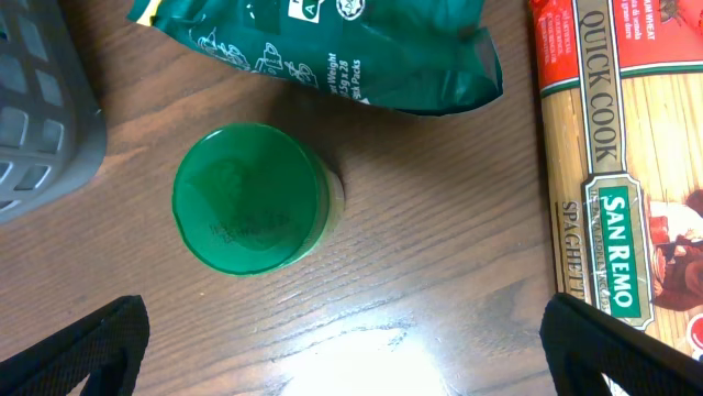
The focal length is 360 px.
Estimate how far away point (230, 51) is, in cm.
18.9
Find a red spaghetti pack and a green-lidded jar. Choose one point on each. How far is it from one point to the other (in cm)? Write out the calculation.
Red spaghetti pack: pixel (620, 165), depth ≈ 18.0 cm
Green-lidded jar: pixel (250, 198), depth ≈ 14.9 cm
Gap in the image plane ≈ 18.0 cm
Depth gap = 18.0 − 14.9 = 3.1 cm
Total distance = √(gap in the image plane² + depth gap²) = √(18.0² + 3.1²) = 18.3 cm
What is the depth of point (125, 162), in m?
0.248
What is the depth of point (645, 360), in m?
0.060
